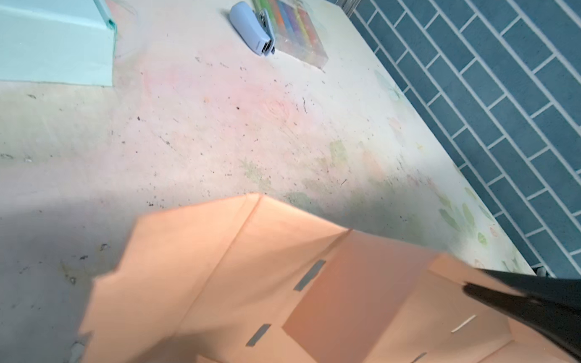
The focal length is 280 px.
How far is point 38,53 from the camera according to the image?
0.629ft

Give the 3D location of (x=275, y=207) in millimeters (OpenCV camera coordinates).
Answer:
(-5, 9, 91)

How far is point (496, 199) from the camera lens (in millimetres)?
632

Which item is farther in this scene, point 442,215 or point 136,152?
point 442,215

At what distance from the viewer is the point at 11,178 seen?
158 millimetres

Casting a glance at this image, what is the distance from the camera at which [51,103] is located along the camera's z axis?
0.20 metres

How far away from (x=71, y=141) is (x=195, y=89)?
0.12 m

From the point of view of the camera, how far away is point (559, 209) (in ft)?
1.85

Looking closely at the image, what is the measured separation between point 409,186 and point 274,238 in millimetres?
387

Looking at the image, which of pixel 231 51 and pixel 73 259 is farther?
pixel 231 51

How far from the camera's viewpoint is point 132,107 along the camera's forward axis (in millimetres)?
233

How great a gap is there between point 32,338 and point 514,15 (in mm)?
803

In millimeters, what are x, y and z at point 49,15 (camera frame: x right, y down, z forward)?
(-144, -90, 186)

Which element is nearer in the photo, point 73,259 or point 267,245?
point 267,245

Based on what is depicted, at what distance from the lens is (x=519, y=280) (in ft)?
0.38

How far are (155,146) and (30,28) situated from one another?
0.09m

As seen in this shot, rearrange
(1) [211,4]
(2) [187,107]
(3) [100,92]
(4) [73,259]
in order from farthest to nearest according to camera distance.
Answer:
(1) [211,4] > (2) [187,107] > (3) [100,92] > (4) [73,259]

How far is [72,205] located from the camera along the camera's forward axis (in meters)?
0.17

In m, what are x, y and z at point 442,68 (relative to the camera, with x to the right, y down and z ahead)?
(0.343, -0.229, 0.687)

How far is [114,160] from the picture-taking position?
197 millimetres

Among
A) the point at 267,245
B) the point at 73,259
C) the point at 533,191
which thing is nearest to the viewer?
the point at 267,245

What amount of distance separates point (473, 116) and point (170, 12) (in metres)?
0.62

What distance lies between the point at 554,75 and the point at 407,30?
30.8 cm
